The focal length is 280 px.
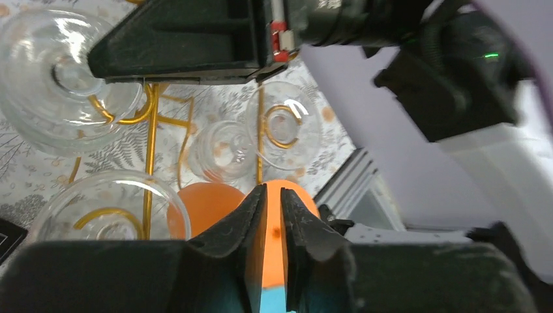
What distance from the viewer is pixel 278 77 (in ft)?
2.127

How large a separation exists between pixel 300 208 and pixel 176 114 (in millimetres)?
455

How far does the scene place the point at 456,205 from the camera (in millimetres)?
702

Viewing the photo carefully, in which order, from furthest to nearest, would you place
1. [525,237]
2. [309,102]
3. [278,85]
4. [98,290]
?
[309,102]
[278,85]
[525,237]
[98,290]

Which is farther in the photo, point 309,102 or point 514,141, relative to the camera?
point 309,102

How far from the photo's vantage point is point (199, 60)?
0.150 metres

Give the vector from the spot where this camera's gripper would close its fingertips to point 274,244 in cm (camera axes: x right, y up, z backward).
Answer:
(0.0, -4.2, -5.2)

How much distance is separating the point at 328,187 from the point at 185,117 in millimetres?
371

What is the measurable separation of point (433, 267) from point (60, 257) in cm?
4.3

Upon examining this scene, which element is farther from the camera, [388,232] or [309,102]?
[309,102]

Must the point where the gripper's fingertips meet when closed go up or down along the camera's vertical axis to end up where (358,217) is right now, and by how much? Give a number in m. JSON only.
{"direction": "down", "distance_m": 0.132}

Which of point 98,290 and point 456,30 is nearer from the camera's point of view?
point 98,290

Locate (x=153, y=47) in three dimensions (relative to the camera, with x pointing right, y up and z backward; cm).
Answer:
(-6.3, 5.7, -14.1)

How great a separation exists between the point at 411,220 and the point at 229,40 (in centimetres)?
83.5

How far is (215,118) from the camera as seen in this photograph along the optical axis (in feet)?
1.795

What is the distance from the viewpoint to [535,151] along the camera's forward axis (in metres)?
0.190

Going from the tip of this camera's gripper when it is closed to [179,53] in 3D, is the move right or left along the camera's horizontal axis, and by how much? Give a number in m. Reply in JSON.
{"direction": "left", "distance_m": 0.049}

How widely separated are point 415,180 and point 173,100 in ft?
2.033

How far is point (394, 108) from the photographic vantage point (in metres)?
0.652

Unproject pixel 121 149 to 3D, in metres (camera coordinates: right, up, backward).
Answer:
(-0.252, 0.016, -0.450)

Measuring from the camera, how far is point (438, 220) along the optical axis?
764mm

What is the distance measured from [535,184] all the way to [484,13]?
5.05 inches

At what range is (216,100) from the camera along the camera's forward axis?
0.554 metres

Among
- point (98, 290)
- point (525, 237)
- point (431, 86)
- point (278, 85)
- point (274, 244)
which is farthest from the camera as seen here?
point (278, 85)

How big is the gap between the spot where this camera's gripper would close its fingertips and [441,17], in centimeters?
15.1

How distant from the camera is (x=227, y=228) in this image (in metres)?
0.088

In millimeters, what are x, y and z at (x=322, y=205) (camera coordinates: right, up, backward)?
(105, -107, -662)
